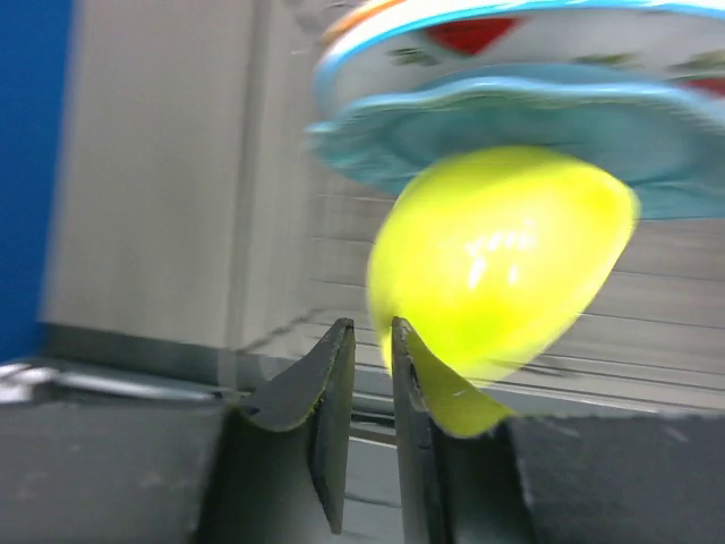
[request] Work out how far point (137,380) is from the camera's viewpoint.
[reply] 35 centimeters.
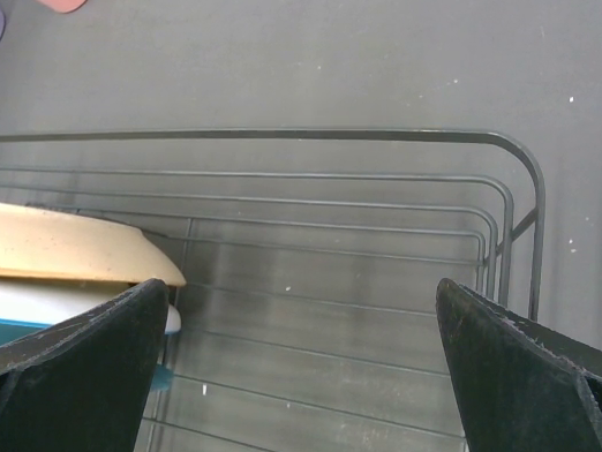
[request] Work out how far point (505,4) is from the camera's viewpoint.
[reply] 28 centimeters.
